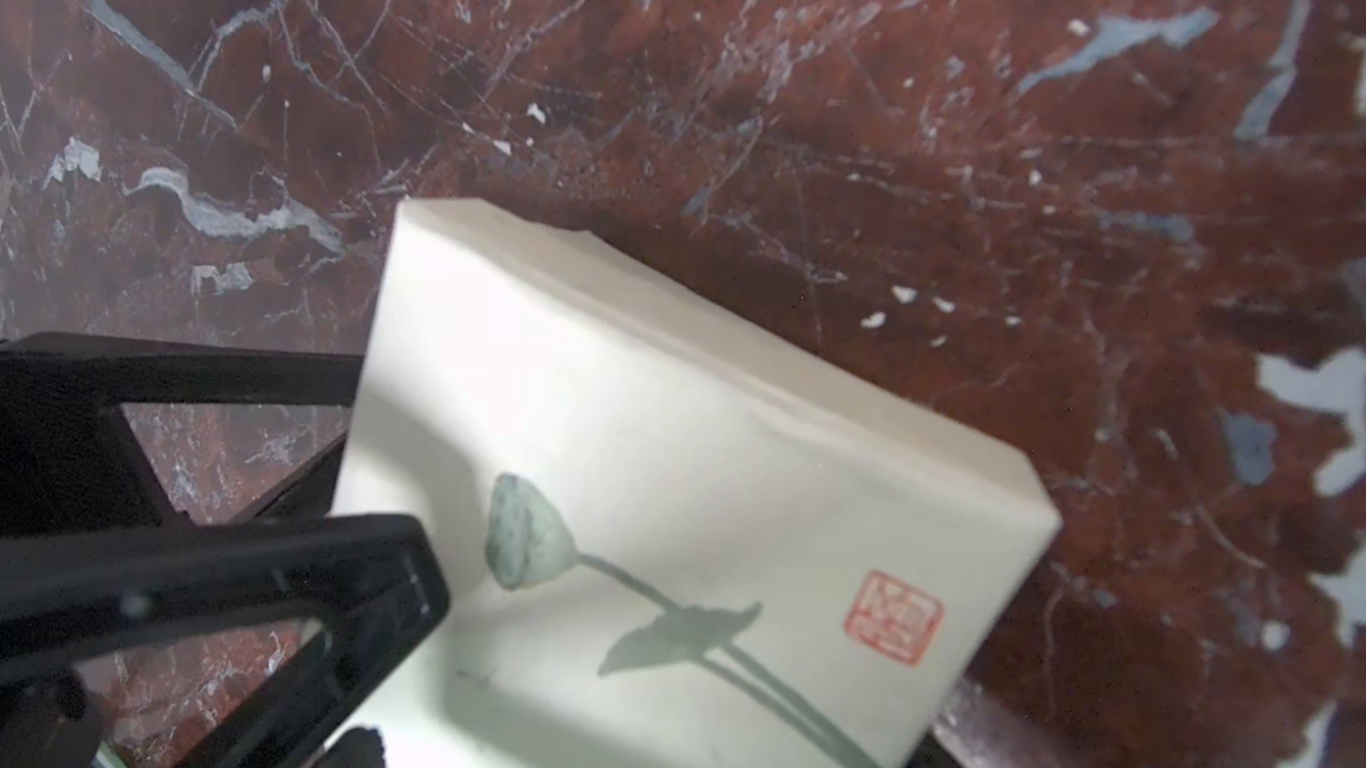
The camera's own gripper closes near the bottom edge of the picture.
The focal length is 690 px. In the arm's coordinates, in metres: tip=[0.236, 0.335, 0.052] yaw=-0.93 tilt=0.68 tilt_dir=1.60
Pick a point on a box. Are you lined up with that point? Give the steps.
Box: pixel (658, 513)
Going straight down, the gripper lands at: (634, 756)
Error right in the image ≈ 0.005 m
Error up in the image ≈ 0.034 m
Image right, in the arm's axes = (cos(yaw), sin(yaw)) = (cos(-0.93), sin(-0.93)) = (0.598, -0.802)
Image up, in the arm's axes = (-sin(yaw), cos(yaw)) = (0.802, 0.598)
Move = error right * image right + error up * image up = 0.005 * (0.598, -0.802) + 0.034 * (0.802, 0.598) = (0.030, 0.016) m
Target = tip + move = (0.236, 0.335) + (0.030, 0.016) = (0.266, 0.351) m
Length of the move = sqrt(0.030^2 + 0.016^2) = 0.034 m
Lined up (within 0.02 m)? 0.034 >= 0.02, so no
